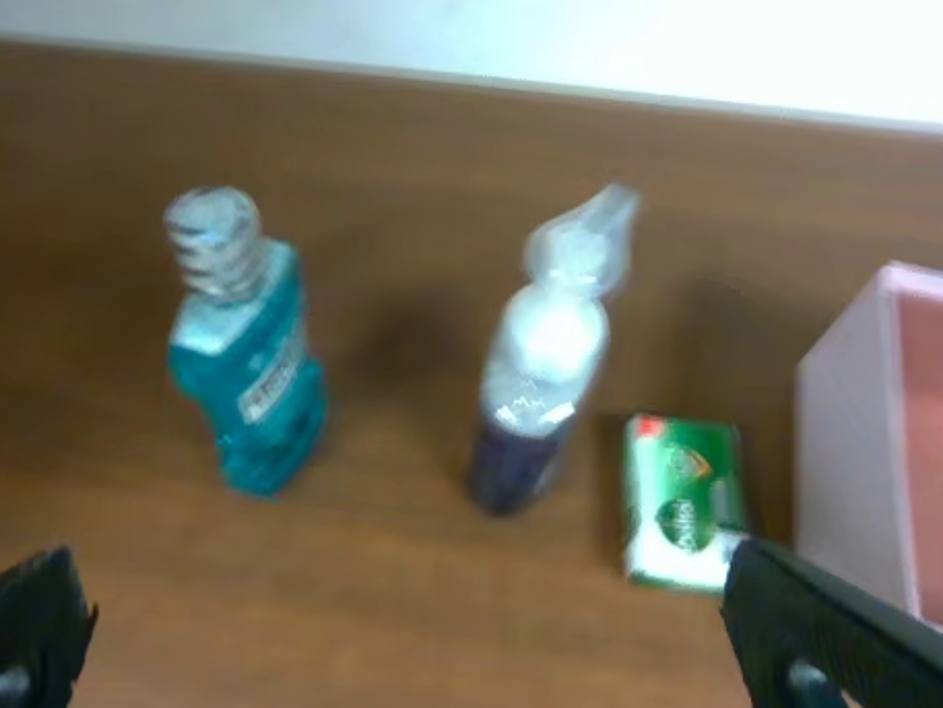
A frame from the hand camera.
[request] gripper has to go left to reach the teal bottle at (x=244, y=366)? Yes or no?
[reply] Yes
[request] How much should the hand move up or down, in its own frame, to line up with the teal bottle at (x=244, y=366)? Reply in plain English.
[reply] The gripper's vertical error to the teal bottle at (x=244, y=366), expressed in its own frame, is 2.3 inches down.
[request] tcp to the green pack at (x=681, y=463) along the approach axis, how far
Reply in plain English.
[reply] The remaining forward travel before the fingers are even with the green pack at (x=681, y=463) is 8.4 inches.
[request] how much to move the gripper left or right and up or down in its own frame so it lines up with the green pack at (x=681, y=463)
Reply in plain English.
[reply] To line the gripper up with the green pack at (x=681, y=463) in its own frame, it should move 5.4 inches to the right and 5.4 inches down.
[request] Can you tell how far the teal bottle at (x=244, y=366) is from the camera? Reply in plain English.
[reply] The camera is separated from the teal bottle at (x=244, y=366) by 10.9 inches.
